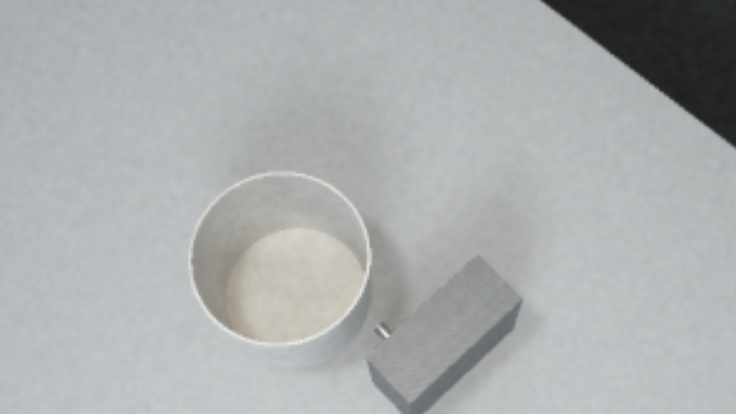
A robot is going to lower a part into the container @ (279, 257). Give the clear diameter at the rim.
13.4 cm
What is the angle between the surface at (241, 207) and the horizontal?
88 deg
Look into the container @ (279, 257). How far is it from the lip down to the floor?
11.7 cm
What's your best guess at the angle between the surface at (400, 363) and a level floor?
0 deg
